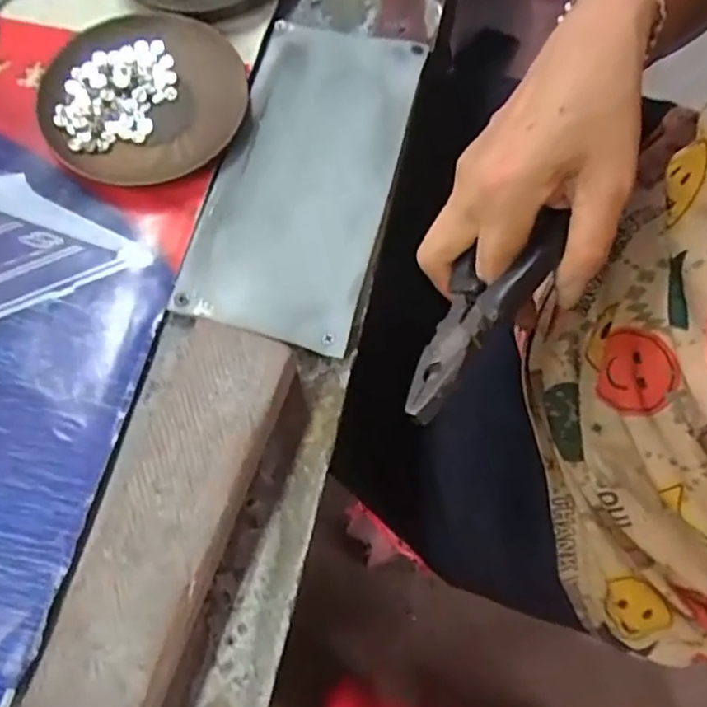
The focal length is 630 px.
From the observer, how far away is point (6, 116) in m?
0.36

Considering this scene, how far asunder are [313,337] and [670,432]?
0.19m

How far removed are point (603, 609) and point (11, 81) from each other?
1.575 ft

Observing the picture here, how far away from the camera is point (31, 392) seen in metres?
0.31

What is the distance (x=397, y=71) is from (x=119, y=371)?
0.766 ft

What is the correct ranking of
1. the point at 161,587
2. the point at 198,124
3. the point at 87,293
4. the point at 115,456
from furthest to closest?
1. the point at 198,124
2. the point at 87,293
3. the point at 115,456
4. the point at 161,587

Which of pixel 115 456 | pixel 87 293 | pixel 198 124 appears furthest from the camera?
pixel 198 124

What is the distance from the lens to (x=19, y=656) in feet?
0.88

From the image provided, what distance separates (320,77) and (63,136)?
151 mm

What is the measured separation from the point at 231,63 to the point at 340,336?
0.18 metres

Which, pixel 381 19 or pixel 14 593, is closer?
pixel 14 593

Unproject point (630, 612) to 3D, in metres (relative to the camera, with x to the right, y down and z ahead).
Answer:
(0.161, 0.151, 0.370)

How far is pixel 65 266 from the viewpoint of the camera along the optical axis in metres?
0.33

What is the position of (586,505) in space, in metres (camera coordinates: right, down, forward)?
(0.137, 0.090, 0.375)

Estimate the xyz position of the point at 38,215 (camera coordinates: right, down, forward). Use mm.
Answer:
(-175, -76, 341)

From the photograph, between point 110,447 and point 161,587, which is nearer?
point 161,587

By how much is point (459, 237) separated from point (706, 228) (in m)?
0.11

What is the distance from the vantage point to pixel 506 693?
2.979 ft

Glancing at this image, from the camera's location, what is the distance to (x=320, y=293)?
32.5 centimetres

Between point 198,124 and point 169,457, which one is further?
point 198,124

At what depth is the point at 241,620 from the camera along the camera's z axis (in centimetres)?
27.8

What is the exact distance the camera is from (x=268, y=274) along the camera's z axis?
12.87 inches

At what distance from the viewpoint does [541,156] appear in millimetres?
274
